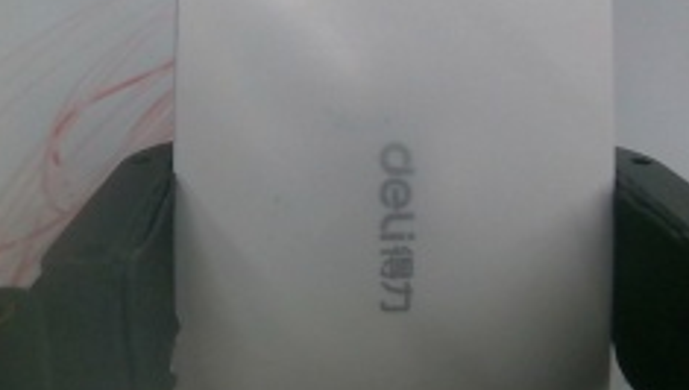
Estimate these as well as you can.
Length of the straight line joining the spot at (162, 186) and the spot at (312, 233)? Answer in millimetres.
21
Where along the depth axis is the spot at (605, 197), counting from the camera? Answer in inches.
3.4
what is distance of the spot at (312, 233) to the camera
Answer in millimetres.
85
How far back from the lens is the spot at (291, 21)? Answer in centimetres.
8.5
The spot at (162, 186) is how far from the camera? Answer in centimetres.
8.4
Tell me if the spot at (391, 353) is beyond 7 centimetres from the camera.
Yes.
